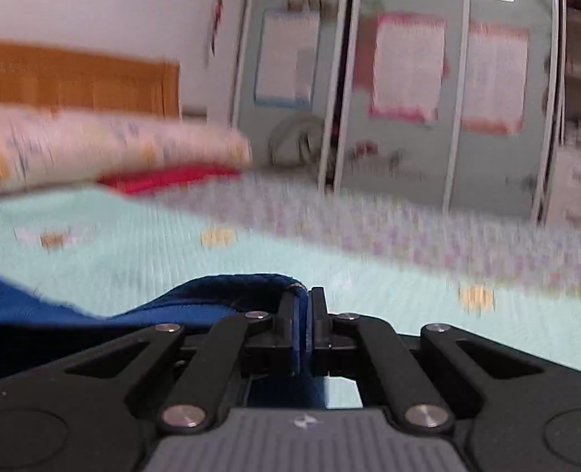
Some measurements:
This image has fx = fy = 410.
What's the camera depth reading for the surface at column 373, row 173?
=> 2.48 m.
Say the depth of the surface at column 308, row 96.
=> 2.53 m.
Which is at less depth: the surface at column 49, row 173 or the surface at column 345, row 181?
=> The surface at column 49, row 173.
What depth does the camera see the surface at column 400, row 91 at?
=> 2.29 m.
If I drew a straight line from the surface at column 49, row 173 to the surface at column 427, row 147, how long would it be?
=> 2.00 m.
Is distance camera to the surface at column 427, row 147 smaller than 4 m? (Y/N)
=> Y.
